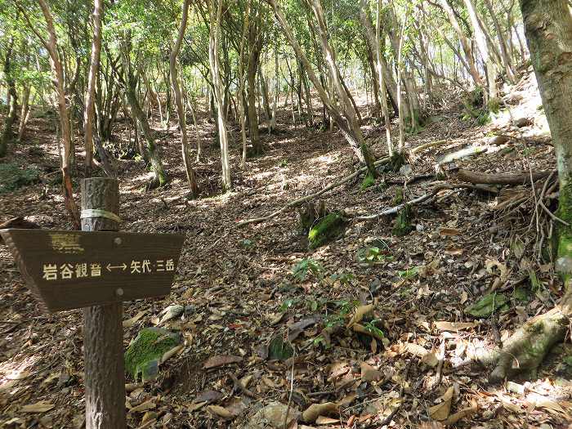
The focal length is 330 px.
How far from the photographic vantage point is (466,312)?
10.8ft

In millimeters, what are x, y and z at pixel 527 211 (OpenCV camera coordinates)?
(2758, -37, 3820)

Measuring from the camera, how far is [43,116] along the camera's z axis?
23.1m

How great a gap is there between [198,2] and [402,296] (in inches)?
479

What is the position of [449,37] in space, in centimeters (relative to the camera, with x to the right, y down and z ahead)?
(1148, -1249, 2356)

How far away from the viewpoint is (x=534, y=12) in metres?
2.84

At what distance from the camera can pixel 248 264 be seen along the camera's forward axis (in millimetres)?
5730

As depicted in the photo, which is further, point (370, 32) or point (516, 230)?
point (370, 32)

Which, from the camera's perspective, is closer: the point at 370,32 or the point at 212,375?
the point at 212,375

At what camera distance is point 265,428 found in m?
2.60

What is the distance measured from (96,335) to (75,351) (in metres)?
2.61

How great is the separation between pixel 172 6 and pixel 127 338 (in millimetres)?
11649

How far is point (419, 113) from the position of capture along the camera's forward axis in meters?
14.2

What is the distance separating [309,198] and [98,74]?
13124mm

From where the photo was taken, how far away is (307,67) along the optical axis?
23.7 feet

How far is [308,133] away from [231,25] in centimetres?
755

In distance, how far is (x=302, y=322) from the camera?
3654mm

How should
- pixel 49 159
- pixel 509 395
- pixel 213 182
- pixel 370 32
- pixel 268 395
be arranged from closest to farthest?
pixel 509 395 → pixel 268 395 → pixel 370 32 → pixel 213 182 → pixel 49 159

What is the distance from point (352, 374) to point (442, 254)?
212cm

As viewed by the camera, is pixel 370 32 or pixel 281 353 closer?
pixel 281 353

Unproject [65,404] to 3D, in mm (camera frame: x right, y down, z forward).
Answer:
(-2173, 1879, 3301)

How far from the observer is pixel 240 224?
24.8 feet

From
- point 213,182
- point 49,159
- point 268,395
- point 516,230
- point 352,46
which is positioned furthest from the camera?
point 352,46
